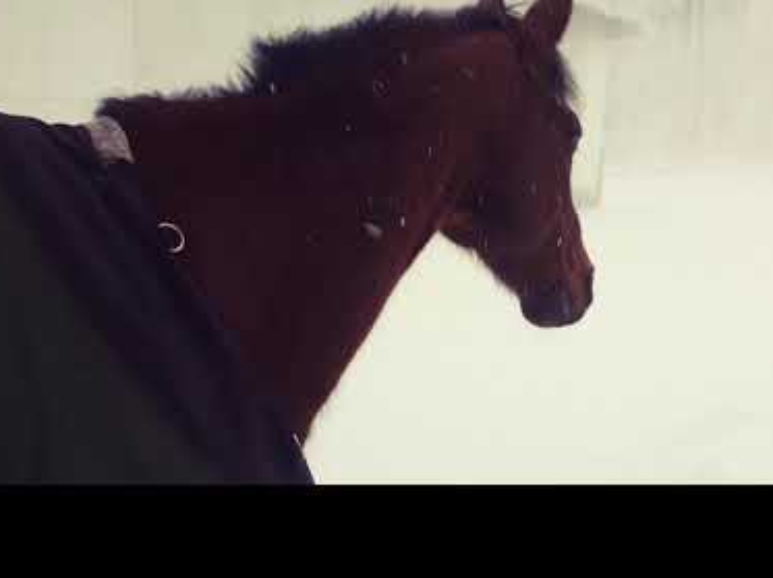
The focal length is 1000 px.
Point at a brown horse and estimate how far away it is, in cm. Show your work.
Position in the image: (369, 179)
Edges: (179, 253), (568, 104)
Span in the image = sqrt((568 - 179)**2 + (253 - 104)**2) = 417 px
Actual span ~ 74.0 cm
Depth = focal length * actual span / span in the image = 1000 * 74.0 / 417 = 177.5 cm
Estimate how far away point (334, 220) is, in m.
1.722
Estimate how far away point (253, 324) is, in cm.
164.2
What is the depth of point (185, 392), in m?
1.422
